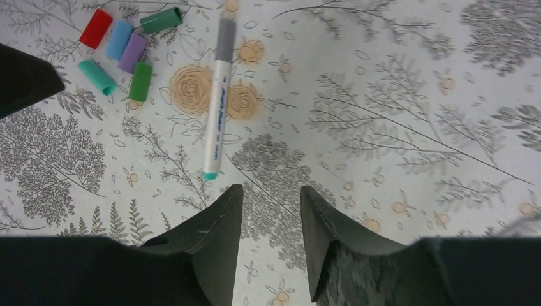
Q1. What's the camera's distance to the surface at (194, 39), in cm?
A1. Approx. 21.7 centimeters

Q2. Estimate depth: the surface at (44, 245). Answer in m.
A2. Approx. 0.034 meters

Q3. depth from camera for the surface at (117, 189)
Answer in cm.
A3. Approx. 24.1 centimeters

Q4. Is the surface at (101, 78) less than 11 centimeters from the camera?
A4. No

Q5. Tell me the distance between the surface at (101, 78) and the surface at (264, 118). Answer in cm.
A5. Approx. 13.8 centimeters

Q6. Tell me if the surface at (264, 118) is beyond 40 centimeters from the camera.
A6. No

